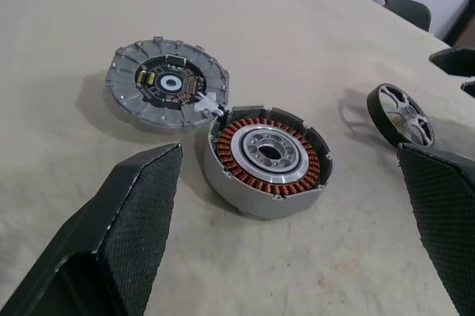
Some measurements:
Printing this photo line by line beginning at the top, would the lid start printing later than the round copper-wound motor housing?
no
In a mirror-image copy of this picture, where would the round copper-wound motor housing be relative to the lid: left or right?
left
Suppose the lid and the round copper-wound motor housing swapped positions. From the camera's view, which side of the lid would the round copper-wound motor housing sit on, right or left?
left
